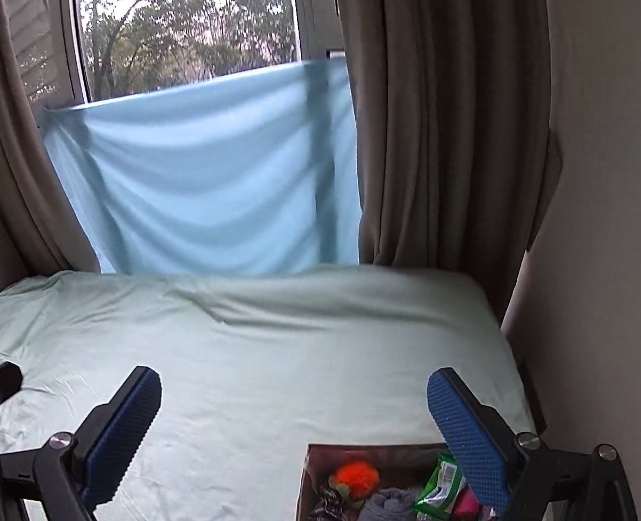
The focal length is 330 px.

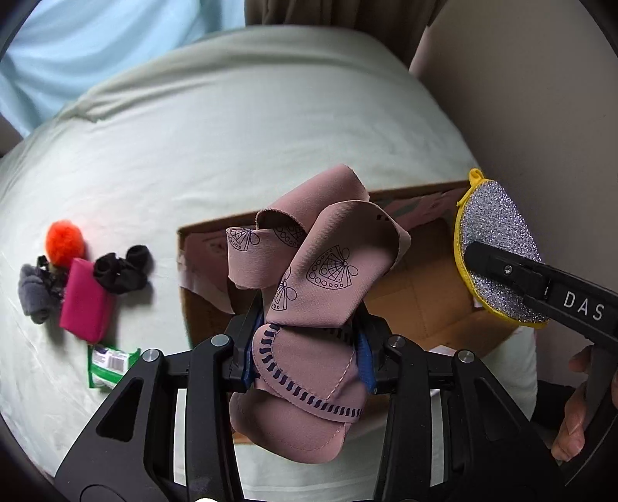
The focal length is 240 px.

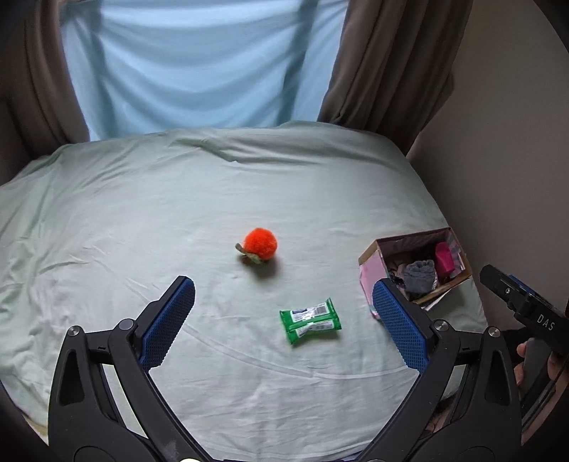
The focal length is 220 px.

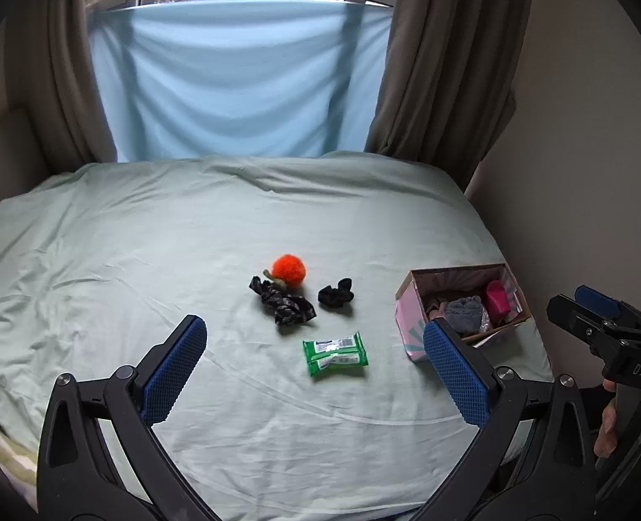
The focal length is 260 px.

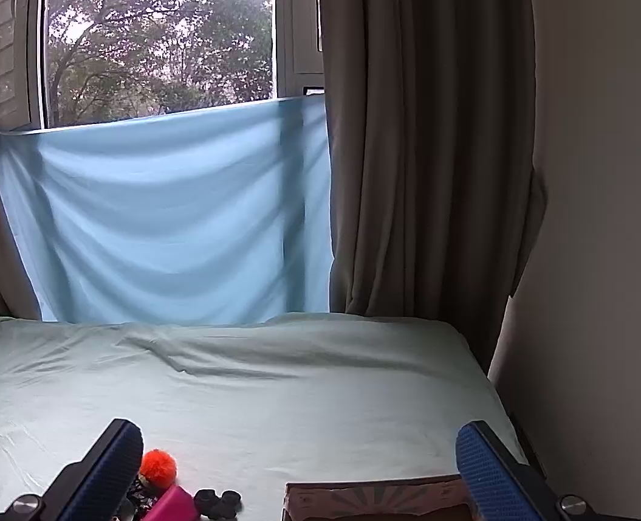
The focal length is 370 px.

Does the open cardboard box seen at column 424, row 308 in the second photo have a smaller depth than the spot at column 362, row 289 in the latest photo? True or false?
True

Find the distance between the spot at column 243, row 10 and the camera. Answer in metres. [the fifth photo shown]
0.950 meters

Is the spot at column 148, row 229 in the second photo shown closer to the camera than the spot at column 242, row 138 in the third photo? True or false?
True

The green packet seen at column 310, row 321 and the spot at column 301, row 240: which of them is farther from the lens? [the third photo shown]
The spot at column 301, row 240

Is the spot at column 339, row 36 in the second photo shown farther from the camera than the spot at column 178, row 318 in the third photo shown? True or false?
True

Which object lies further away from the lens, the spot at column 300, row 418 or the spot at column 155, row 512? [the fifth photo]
The spot at column 300, row 418

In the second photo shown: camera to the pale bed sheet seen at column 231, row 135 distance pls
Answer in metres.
0.322 meters

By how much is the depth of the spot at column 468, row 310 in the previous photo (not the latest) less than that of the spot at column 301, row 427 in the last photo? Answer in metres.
0.208 meters

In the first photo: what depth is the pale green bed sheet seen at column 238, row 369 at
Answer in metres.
0.714 meters

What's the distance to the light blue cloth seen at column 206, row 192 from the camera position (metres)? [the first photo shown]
1.102 meters

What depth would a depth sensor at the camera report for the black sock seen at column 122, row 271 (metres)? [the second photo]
0.220 meters

